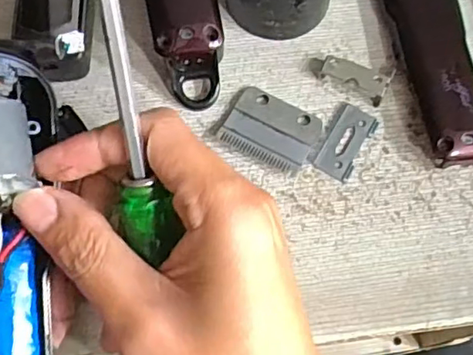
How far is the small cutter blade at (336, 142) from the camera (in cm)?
29.9
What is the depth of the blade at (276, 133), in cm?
30.1
